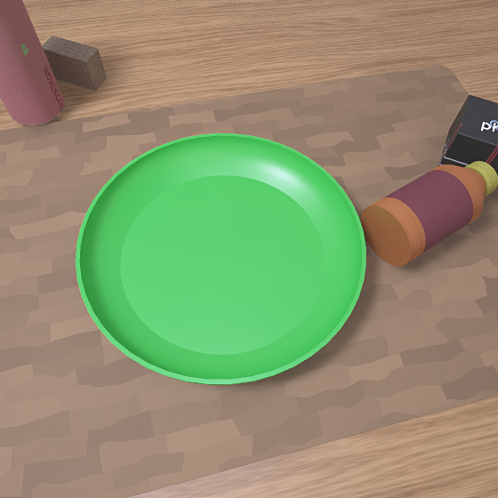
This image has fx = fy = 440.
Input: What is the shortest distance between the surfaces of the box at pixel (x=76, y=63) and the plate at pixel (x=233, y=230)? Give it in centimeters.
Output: roughly 13 centimeters
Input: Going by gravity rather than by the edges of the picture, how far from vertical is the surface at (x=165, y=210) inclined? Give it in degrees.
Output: roughly 90 deg
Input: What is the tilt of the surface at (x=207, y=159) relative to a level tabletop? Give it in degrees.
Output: roughly 36 deg
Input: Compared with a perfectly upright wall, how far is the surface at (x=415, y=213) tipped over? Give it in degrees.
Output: roughly 78 deg
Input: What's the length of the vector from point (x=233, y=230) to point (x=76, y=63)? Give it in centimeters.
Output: roughly 24 centimeters
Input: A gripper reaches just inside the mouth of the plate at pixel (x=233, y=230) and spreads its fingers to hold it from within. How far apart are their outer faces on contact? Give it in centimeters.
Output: roughly 21 centimeters
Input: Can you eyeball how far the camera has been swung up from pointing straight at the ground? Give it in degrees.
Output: roughly 30 deg
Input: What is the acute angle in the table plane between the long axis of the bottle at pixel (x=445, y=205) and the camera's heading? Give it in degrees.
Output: roughly 54 deg
